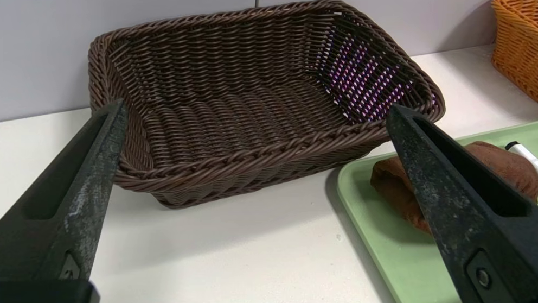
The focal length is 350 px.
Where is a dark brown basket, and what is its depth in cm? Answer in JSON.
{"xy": [262, 88], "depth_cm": 43.9}
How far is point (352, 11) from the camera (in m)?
0.395
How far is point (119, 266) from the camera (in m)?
0.297
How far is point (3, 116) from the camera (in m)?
0.407
